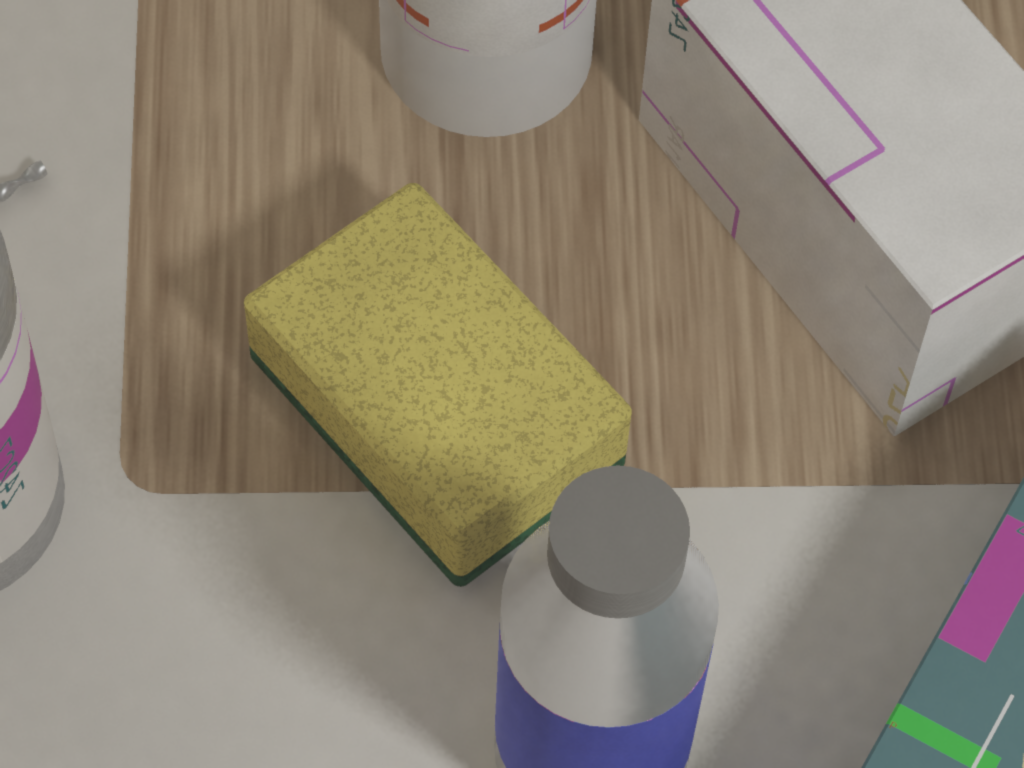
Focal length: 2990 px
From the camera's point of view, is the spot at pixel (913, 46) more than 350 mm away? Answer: Yes
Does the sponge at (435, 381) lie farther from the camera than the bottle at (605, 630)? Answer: Yes
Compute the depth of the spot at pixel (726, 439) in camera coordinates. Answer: About 791 mm from the camera.
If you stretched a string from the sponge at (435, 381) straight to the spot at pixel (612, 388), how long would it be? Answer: Straight line: 45 mm.
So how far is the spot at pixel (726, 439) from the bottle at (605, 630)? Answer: My estimate is 156 mm.
